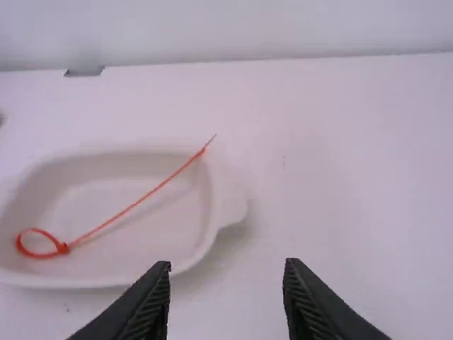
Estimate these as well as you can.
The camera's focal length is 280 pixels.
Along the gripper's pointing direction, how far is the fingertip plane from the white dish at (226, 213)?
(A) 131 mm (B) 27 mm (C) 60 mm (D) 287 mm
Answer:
A
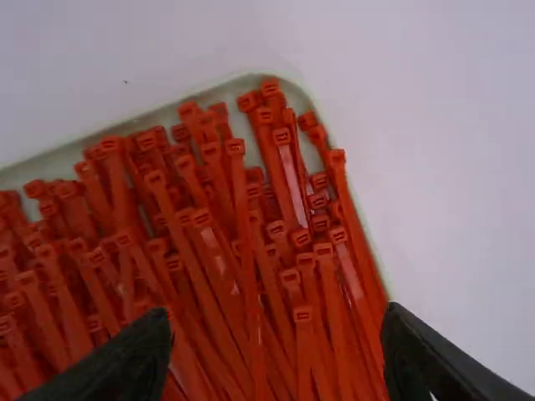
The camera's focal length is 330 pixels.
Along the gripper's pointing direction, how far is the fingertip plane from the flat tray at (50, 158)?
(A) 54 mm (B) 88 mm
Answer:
B
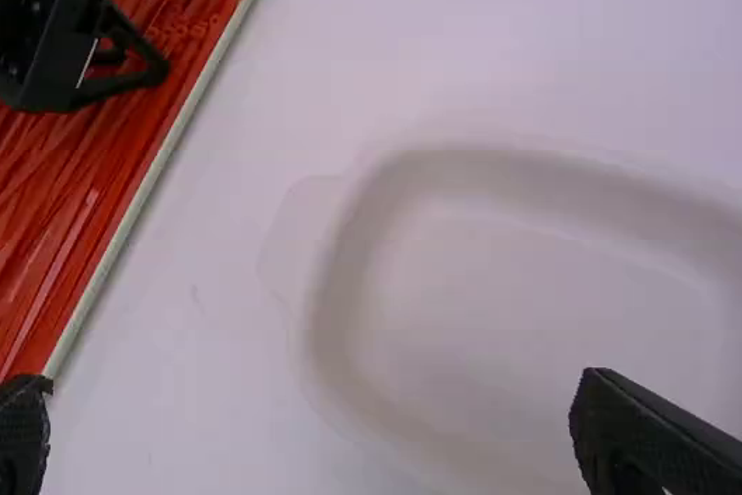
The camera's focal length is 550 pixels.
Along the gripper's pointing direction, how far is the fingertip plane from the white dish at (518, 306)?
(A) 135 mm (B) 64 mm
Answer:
A
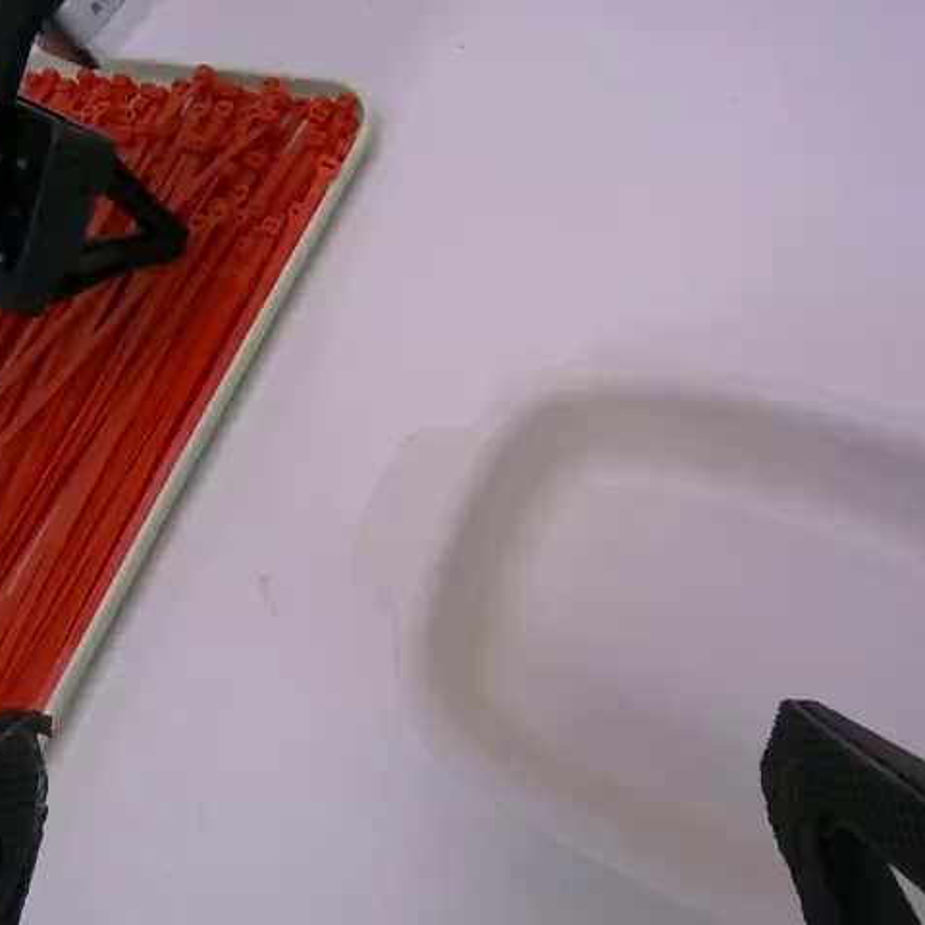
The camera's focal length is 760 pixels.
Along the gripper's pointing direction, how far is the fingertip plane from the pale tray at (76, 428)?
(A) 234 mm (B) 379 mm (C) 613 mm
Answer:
A
